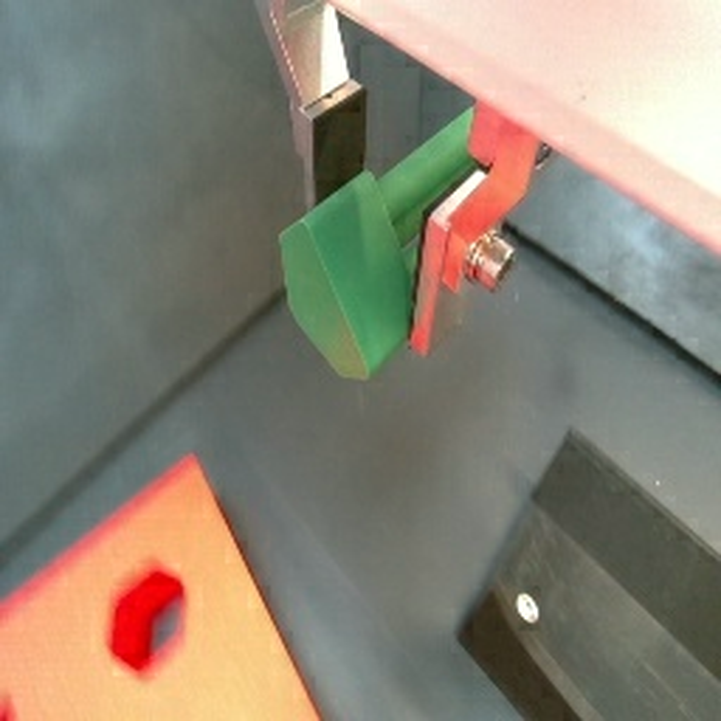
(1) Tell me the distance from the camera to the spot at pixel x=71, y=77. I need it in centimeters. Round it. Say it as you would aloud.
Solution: Twenty-six centimetres
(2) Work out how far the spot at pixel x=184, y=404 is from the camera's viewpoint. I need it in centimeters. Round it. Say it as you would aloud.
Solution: Thirty centimetres
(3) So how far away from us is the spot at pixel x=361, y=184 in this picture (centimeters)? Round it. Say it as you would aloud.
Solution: Fourteen centimetres
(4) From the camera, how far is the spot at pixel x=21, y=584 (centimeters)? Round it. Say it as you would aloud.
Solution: Twenty-five centimetres
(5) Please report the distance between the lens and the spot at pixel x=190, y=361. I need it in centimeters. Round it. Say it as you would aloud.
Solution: Thirty centimetres
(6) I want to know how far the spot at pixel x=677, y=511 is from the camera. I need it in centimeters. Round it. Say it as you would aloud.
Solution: Twenty-seven centimetres
